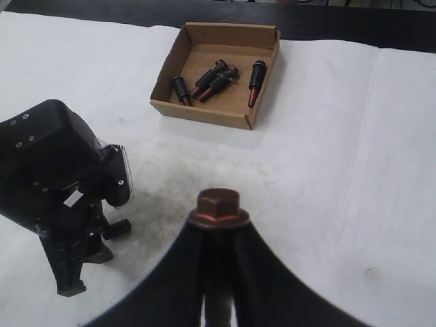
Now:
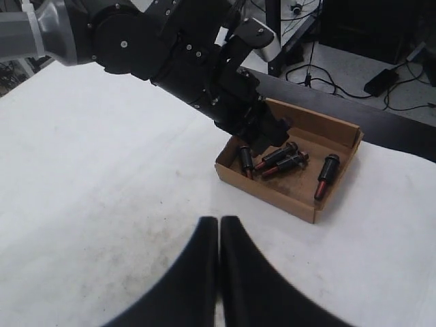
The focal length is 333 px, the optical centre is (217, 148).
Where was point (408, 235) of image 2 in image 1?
[334, 115]
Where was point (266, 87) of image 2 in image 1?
[188, 12]
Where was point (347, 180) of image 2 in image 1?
[276, 81]
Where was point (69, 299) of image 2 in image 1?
hidden
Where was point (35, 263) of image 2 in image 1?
[15, 235]
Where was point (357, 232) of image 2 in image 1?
[290, 125]
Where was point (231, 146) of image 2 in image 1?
[163, 80]
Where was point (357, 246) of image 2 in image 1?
[292, 138]
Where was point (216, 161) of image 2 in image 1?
[151, 97]
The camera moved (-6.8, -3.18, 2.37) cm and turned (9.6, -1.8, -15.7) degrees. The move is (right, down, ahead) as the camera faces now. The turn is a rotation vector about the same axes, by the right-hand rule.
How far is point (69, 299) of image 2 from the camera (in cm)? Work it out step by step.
Match in image 1: hidden, so can't triangulate
Depth by eye ≈ 42.5 cm
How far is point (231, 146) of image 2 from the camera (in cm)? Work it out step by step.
Match in image 1: (163, 80)
Lens distortion: small
Without the rotation = (163, 80) rotated by (-9.6, 1.8, 15.7) degrees = (187, 126)
Parallax in x = 187 − 231 = -44 px
Pixels from centre = 187 − 217 = -30 px
Depth = (focal length × move right − pixels from centre × move ahead) ÷ parallax = (333 × (-6.8) − (-30) × 2.37) ÷ (-44) = (-2264.4 − (-71.1)) ÷ (-44) = -2193.3 ÷ (-44) = 49.8 cm
